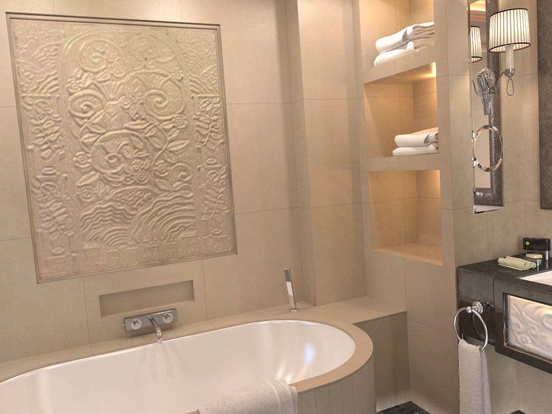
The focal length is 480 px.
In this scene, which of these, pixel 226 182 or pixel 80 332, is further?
pixel 226 182

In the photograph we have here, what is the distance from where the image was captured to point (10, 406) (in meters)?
2.14

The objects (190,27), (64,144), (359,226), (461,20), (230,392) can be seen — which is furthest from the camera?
(359,226)

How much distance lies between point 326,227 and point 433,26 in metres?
1.26

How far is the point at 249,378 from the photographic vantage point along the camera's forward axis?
8.61ft

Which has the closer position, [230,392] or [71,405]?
[230,392]

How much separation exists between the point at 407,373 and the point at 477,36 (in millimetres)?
1838

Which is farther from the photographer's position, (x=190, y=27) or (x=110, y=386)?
(x=190, y=27)

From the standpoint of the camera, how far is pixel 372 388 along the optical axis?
215cm

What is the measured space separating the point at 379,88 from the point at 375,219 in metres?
0.80

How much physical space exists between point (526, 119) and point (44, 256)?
2561 millimetres

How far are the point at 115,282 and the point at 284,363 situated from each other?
103cm

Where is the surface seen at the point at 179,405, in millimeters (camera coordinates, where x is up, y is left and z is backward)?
(-1014, 491, -2441)

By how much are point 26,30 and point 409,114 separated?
219 cm

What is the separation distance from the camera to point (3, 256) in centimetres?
233

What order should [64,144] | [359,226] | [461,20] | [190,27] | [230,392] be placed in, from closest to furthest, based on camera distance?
[230,392] → [461,20] → [64,144] → [190,27] → [359,226]

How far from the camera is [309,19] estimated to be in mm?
2778

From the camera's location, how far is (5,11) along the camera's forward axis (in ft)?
7.46

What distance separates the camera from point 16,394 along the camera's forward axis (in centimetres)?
218

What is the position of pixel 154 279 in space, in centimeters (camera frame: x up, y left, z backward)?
(-40, 67, -264)

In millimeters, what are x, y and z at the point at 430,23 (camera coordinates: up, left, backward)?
(964, -816, -2517)

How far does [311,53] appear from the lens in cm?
280

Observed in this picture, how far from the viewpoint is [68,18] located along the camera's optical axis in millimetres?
2403
